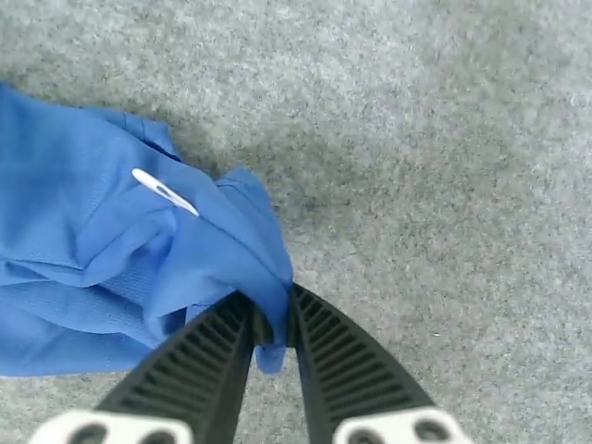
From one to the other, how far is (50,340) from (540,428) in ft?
0.889

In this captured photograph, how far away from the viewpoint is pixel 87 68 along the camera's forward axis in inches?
7.46

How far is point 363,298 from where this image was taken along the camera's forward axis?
0.224 metres

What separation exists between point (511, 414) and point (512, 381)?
0.022 meters

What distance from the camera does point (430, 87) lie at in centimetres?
21.4

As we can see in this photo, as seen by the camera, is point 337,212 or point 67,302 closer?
point 67,302

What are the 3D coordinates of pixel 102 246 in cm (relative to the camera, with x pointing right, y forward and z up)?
(-7.5, 15.6, -0.9)

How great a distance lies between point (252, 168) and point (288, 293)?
9.0 cm

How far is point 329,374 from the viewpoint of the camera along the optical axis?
3.67 inches

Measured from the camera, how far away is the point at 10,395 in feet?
0.664

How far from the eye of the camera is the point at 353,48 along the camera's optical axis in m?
0.206

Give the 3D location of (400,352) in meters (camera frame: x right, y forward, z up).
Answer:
(0.053, 0.232, -0.072)

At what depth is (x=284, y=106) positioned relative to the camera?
20.5cm

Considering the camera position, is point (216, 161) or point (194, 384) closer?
point (194, 384)

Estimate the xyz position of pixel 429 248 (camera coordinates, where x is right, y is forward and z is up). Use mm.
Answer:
(68, 226, -14)

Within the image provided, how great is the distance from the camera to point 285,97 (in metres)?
0.204

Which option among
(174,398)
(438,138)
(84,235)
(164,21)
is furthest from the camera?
(438,138)

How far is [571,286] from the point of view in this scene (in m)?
0.243

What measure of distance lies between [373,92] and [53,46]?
149 millimetres

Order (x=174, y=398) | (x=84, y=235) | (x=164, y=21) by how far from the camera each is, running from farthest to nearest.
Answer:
(x=164, y=21), (x=84, y=235), (x=174, y=398)

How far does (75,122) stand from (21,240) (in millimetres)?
47

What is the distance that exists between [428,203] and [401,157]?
2.9cm

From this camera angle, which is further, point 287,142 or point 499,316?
point 499,316
